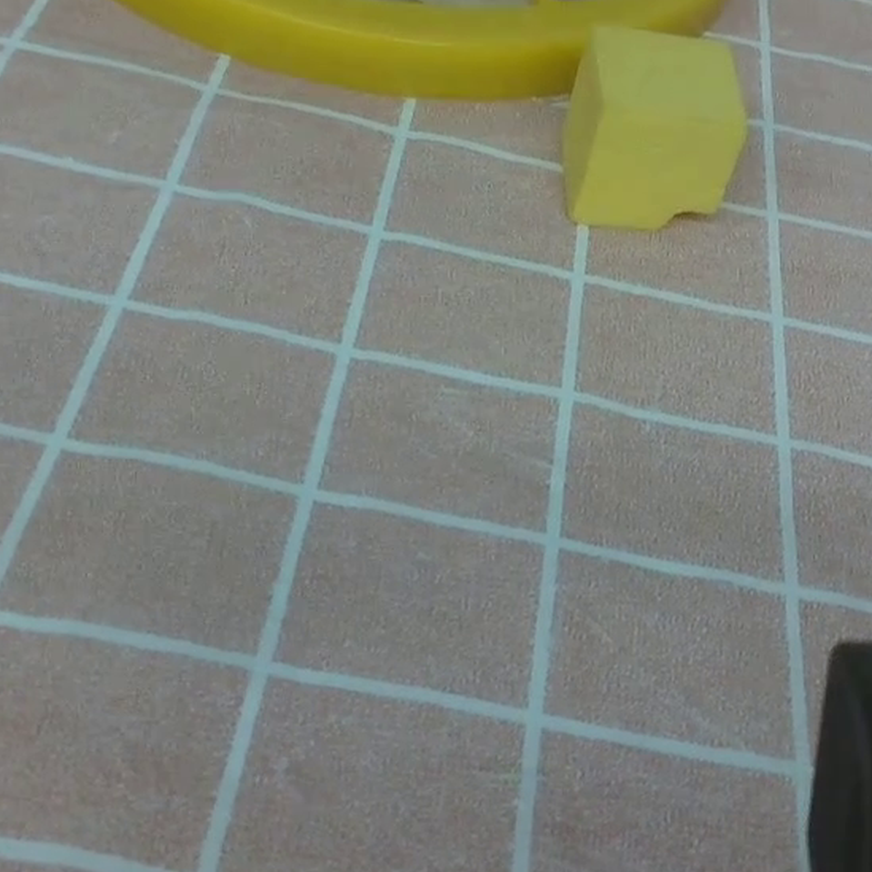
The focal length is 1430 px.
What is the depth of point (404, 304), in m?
0.314
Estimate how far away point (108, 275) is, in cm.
30.0
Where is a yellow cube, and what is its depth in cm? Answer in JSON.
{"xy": [656, 105], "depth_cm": 32.6}
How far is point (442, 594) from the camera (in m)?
0.262
